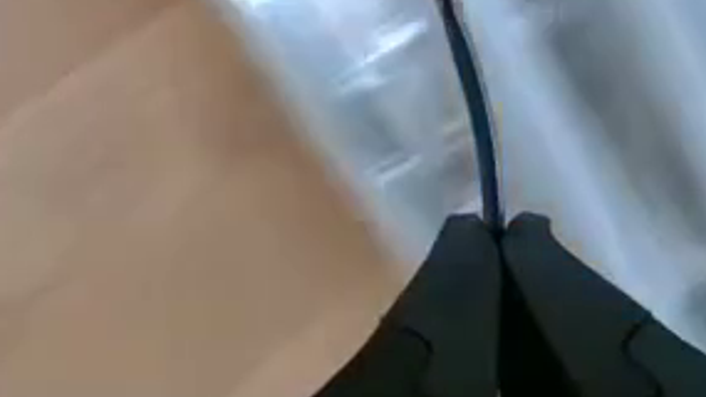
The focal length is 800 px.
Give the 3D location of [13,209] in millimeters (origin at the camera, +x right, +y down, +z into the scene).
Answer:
(-83, 2, 205)

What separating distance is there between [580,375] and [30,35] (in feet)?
0.59

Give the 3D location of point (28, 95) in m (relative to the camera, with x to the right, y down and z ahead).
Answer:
(-0.081, -0.026, 0.205)

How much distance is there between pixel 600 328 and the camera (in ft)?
0.24

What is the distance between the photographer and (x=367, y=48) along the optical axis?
0.710ft

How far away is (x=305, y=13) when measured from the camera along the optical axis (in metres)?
0.21

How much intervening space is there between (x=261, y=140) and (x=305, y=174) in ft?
0.05

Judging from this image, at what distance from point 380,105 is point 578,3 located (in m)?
0.07

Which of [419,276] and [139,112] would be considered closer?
[419,276]

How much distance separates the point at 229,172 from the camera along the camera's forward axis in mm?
223

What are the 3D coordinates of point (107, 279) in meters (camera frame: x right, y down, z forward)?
(-0.062, 0.020, 0.213)

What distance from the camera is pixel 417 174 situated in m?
0.22

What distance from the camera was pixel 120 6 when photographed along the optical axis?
0.21 metres

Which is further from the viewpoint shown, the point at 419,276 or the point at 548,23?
the point at 548,23

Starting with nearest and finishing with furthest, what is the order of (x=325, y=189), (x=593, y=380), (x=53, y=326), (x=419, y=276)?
(x=593, y=380) → (x=419, y=276) → (x=53, y=326) → (x=325, y=189)

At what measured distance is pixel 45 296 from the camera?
0.683 feet

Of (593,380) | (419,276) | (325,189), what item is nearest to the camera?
(593,380)

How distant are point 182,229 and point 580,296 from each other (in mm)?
155

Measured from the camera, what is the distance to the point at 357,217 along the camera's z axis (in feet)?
0.78

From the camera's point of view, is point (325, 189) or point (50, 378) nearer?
point (50, 378)

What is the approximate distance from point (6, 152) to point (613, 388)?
178 mm

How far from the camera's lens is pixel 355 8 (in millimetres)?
214

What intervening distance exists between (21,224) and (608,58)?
169 mm
